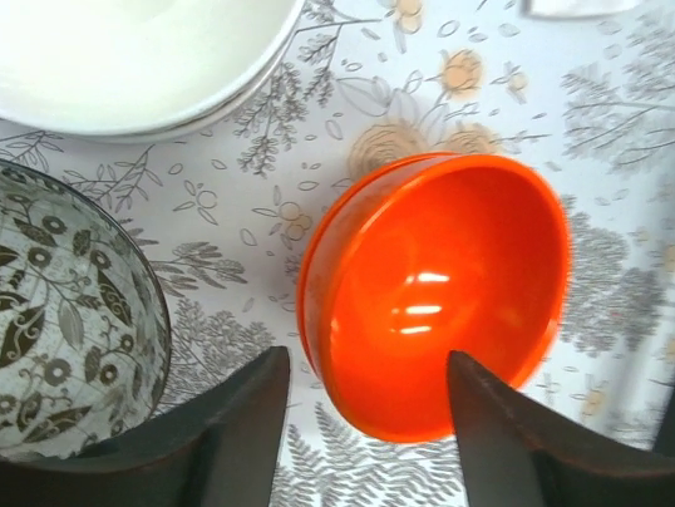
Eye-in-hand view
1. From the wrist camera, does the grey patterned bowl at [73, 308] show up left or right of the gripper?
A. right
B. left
B
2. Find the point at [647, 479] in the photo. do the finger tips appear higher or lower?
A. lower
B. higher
B
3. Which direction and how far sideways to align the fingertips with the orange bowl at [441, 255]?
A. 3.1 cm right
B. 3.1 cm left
A
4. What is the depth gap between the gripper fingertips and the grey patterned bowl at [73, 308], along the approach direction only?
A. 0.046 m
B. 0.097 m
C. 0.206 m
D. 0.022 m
A
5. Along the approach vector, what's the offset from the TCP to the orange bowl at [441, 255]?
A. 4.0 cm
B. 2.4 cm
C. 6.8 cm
C
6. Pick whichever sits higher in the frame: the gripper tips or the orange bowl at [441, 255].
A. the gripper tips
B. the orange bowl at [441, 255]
B
